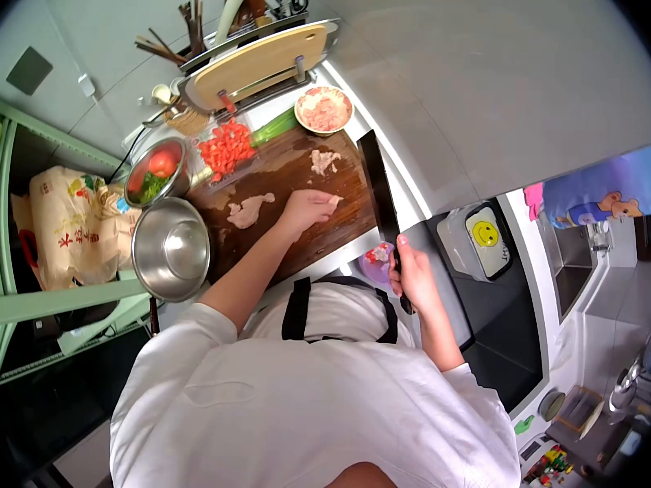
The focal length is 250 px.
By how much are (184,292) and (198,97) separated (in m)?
0.39

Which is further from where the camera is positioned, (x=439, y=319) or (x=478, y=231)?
(x=478, y=231)

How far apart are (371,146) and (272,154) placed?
0.25 metres

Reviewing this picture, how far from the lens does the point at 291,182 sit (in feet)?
1.73

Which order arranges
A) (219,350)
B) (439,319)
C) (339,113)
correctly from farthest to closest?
(339,113), (439,319), (219,350)

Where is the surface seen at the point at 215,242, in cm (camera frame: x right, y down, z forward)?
(-23.9, -0.2, 50.8)

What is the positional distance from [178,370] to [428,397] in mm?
250

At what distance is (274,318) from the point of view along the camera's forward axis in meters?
0.39

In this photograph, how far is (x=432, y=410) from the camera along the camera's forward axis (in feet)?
0.59

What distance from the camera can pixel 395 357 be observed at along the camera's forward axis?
0.24 metres

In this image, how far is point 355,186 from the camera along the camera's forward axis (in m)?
0.53

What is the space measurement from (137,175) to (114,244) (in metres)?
0.17

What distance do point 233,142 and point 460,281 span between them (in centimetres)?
123.0

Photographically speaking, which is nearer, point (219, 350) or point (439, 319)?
point (219, 350)

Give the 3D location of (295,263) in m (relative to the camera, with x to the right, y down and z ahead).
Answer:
(-0.063, 0.041, 0.520)

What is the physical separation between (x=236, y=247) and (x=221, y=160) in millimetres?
200

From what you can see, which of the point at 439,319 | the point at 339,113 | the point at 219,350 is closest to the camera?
the point at 219,350

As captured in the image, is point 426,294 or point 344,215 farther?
point 344,215

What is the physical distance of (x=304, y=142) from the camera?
53.1cm

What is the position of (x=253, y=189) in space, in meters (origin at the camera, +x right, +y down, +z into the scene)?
(-0.156, -0.117, 0.517)

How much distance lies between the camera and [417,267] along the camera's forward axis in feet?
1.14

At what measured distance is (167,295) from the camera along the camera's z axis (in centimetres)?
43.3

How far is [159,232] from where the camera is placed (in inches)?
17.63
